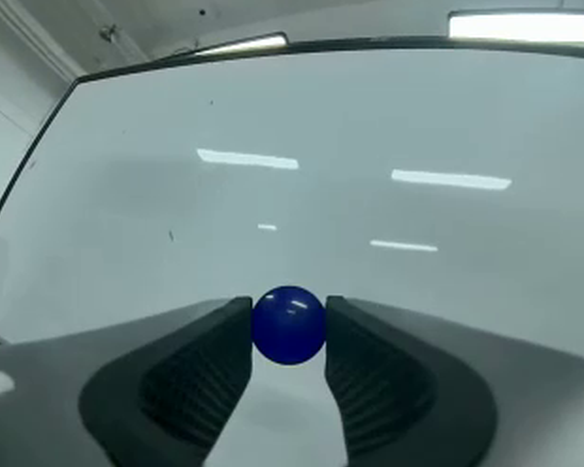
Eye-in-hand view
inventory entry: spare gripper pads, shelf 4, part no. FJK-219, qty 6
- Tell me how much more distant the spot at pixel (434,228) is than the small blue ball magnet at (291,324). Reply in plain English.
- Depth difference is 10.3 cm.
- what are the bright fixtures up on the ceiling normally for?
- they're normally used to light up the room.
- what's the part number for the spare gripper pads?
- the part number is FJK-219.
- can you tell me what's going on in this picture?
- two dark gripper fingers are holding a shiny blue ball in front of a glossy white surface that reflects the ceiling lights.
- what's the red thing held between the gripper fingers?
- it's actually dark blue, not red
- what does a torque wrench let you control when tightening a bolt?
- how much torque is applied
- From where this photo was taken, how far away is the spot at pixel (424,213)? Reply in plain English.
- Its depth is about 21.2 cm.
